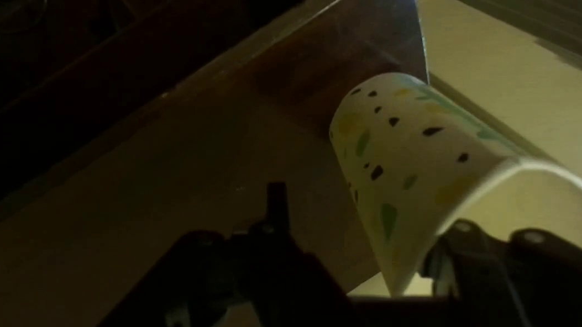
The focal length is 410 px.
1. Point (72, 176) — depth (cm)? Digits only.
17.1
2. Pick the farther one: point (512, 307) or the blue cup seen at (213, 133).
No blue cup in this image
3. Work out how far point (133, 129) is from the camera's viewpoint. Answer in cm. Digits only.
17.0
